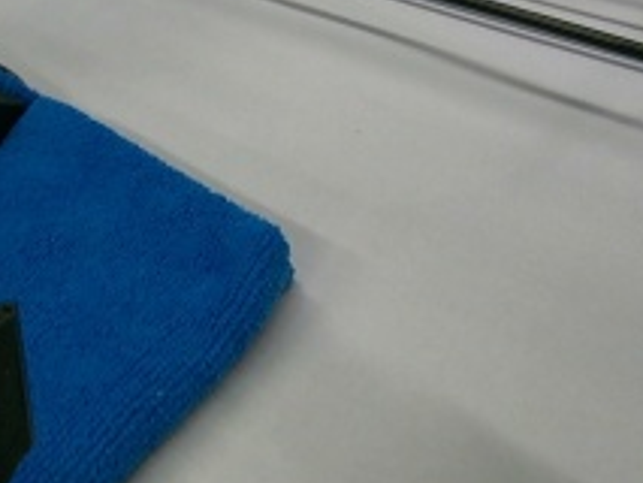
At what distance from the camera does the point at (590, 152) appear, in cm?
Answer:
18.4 centimeters
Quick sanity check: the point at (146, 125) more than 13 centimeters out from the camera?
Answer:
yes
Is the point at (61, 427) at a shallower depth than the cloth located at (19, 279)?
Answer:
yes
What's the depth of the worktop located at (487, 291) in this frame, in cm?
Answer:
16.2 centimeters
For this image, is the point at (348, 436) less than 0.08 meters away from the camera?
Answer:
no
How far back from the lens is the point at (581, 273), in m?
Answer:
0.161 meters
